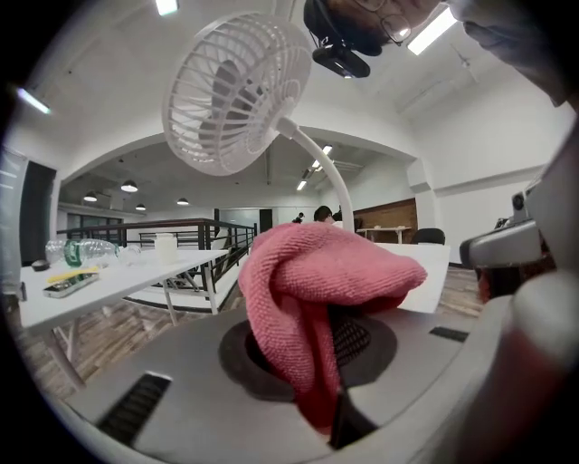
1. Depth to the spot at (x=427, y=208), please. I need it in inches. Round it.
roughly 79 in
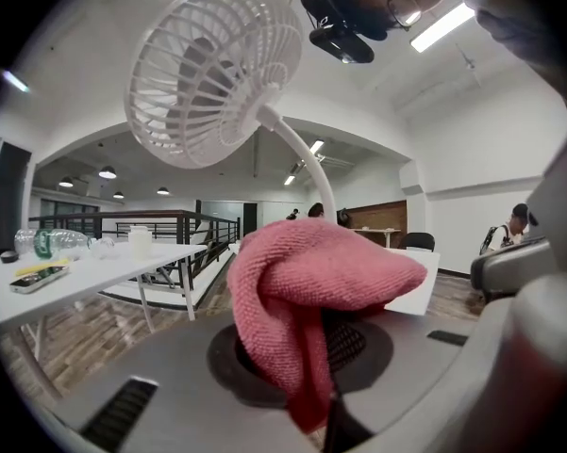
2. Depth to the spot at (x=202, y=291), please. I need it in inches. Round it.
roughly 56 in
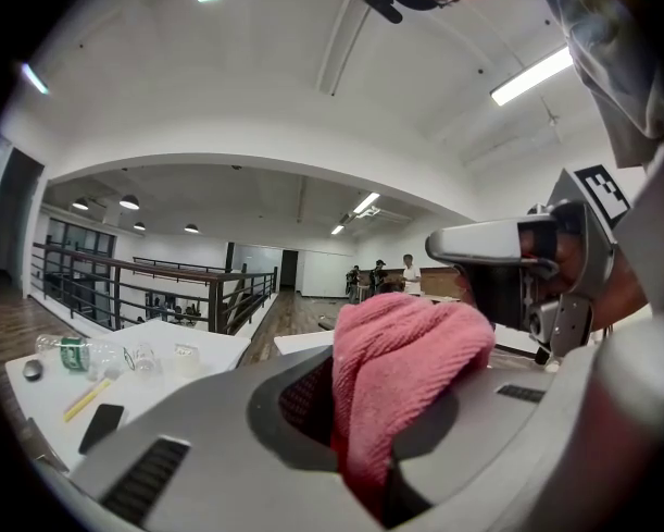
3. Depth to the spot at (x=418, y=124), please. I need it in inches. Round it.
roughly 69 in
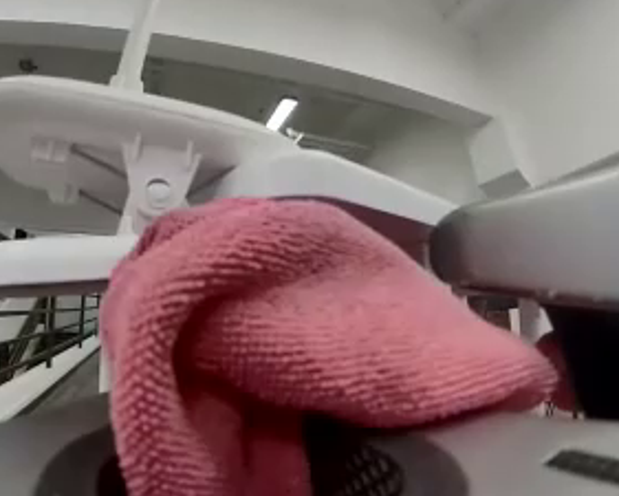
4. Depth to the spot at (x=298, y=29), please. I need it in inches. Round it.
roughly 72 in
